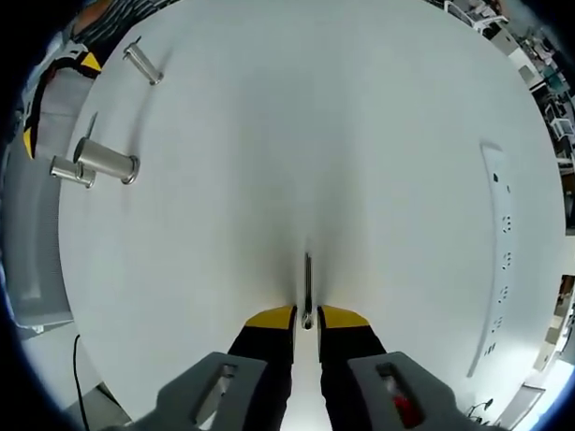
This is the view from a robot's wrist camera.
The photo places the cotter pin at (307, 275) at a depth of 12.2 centimeters.
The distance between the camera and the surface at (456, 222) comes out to 12.0 centimeters.
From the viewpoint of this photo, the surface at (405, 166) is 12.5 centimeters away.
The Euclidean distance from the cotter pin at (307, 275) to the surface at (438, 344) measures 14.8 centimeters.
